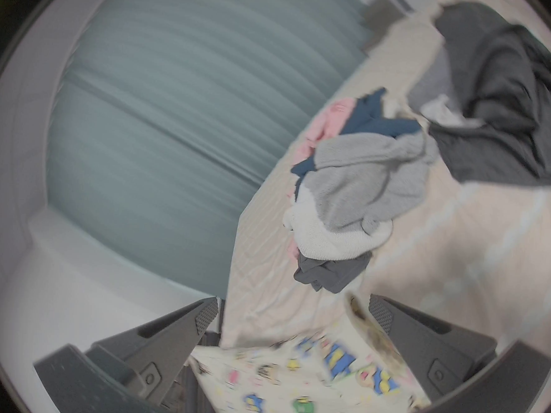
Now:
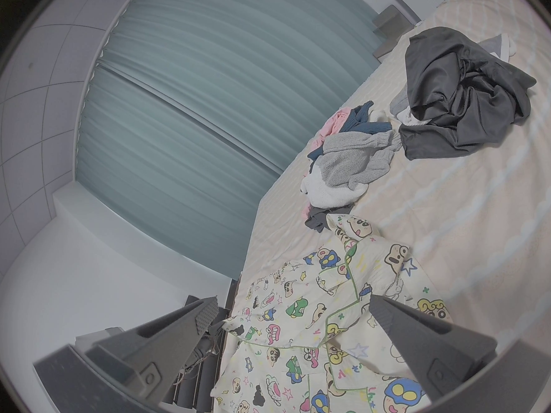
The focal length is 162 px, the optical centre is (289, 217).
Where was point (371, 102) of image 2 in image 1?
[383, 89]
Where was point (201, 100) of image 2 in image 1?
[168, 106]
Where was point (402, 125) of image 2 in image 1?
[433, 124]
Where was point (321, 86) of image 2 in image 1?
[302, 83]
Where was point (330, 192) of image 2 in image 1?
[333, 239]
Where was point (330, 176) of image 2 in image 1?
[330, 210]
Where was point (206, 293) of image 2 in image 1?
hidden
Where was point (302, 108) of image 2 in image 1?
[281, 109]
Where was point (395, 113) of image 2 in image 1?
[416, 105]
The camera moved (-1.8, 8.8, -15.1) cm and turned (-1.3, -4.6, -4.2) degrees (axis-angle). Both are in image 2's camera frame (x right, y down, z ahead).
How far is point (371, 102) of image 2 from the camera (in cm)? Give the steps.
Match in image 1: (383, 89)
Lens distortion: too large to triangulate
Estimated depth: about 34.9 cm
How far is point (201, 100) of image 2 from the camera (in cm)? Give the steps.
Match in image 1: (168, 106)
Lens distortion: too large to triangulate
Estimated depth: about 102.7 cm
